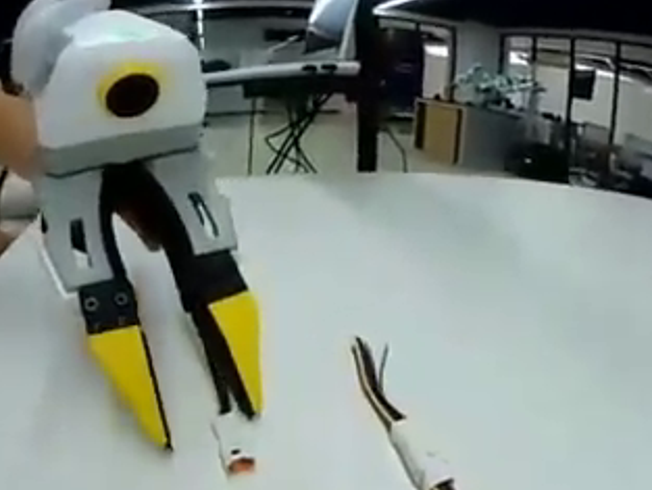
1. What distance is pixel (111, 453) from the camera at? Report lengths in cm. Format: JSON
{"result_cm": 14.2}
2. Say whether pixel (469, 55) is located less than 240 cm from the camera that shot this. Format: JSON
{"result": false}
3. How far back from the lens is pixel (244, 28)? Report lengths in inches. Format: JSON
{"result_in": 204.7}
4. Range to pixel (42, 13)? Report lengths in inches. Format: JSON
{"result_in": 5.4}
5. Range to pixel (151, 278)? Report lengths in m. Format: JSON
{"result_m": 0.288}
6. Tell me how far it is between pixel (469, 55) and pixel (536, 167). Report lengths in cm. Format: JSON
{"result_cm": 202.1}
